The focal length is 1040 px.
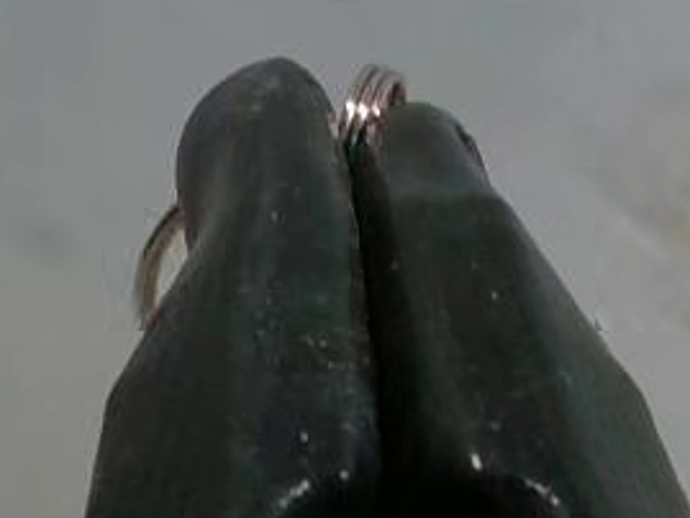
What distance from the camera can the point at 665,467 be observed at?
0.222ft

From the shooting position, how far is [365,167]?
83mm

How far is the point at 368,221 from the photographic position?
0.252 feet

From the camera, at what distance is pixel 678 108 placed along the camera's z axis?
0.364 metres

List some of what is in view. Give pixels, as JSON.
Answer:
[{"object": "thin metal key ring", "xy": [365, 98]}]

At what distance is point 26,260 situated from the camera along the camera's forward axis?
1.449ft

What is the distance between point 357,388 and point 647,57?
32.3 cm

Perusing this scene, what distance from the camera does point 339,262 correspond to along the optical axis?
0.229 ft

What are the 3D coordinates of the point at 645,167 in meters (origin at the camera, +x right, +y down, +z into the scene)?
(0.106, -0.033, 0.374)

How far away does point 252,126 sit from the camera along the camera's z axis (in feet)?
0.272

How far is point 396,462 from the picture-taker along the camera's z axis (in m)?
0.064

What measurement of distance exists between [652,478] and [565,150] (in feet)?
1.059

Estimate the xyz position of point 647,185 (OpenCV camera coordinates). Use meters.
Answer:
(0.107, -0.027, 0.377)
